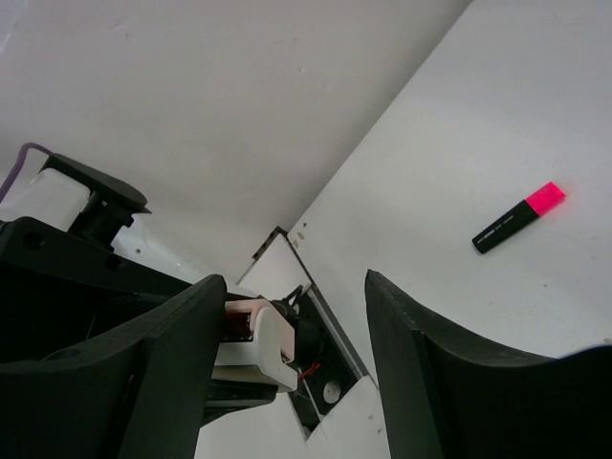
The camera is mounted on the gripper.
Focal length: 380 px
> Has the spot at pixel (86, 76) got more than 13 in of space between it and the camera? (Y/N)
Y
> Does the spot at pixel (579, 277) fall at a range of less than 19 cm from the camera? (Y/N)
N
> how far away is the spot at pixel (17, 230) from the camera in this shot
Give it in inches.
6.2
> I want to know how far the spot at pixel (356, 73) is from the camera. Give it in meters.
0.716
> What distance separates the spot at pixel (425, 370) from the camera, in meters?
0.073
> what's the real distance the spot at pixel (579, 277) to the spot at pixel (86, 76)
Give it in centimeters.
71.1
